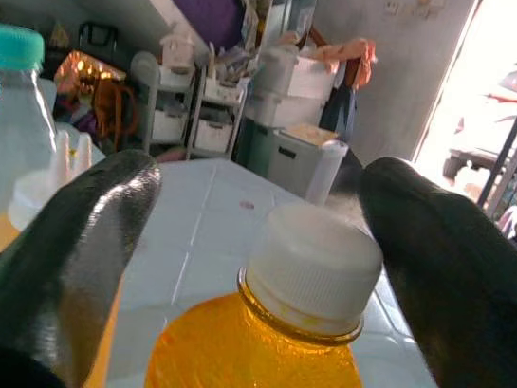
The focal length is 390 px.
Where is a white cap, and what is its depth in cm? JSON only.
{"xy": [315, 267], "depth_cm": 7.8}
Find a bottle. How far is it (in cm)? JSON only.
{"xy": [282, 331], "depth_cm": 8.1}
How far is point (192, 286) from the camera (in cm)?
37.4
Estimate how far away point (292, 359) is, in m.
0.081
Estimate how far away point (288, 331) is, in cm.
8.1
